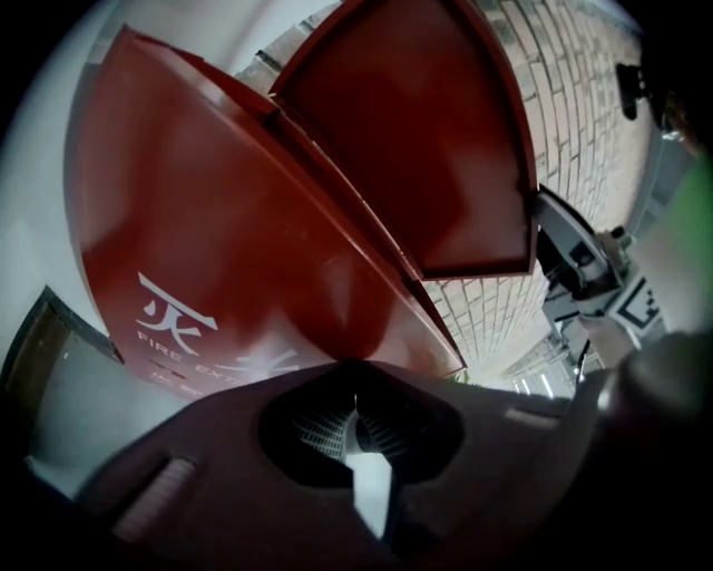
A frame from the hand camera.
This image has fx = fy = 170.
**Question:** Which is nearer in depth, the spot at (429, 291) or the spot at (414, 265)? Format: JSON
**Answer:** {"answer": "spot at (414, 265)"}

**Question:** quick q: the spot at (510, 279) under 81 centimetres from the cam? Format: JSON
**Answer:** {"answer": true}

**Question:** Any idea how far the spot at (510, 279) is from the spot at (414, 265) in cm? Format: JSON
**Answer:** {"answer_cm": 42.5}

